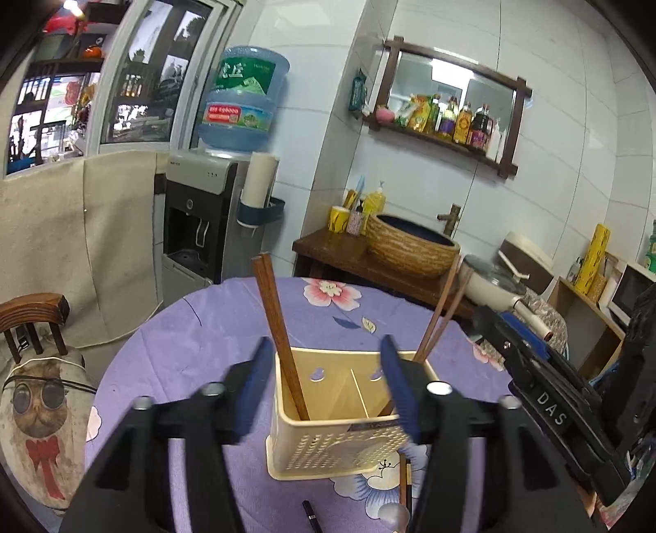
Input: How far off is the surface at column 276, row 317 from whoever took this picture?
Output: Maybe 17.4 centimetres.
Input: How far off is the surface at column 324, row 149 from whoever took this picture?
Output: Maybe 84.2 centimetres.
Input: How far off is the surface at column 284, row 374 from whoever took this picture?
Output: Maybe 18.2 centimetres.
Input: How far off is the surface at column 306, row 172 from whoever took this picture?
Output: Maybe 86.9 centimetres.
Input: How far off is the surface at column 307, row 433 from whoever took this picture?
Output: Maybe 14.8 centimetres.
